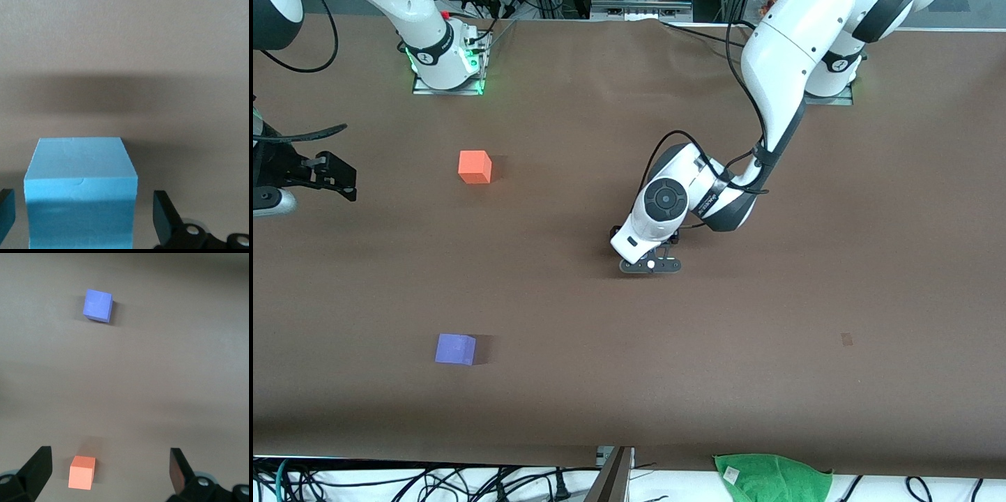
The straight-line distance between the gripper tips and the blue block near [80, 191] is 1.6 inches.
